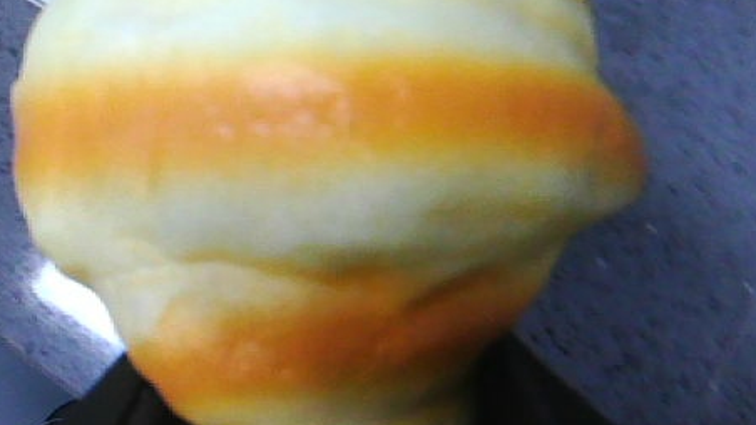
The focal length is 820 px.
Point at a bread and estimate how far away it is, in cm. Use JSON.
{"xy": [321, 131], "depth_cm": 8.5}
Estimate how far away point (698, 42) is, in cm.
23.9
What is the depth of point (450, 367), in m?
0.091
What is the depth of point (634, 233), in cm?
23.0
